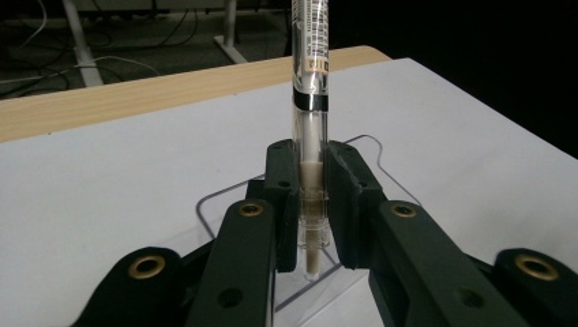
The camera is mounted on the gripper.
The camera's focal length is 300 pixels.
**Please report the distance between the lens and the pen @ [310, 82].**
10.1 centimeters

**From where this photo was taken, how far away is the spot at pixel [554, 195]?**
37.3 centimeters

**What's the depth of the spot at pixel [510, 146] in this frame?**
43.2 centimeters

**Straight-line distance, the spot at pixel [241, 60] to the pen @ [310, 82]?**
163.4 centimeters

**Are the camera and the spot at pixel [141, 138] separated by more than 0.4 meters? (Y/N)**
N

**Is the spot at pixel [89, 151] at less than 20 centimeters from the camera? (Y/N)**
N

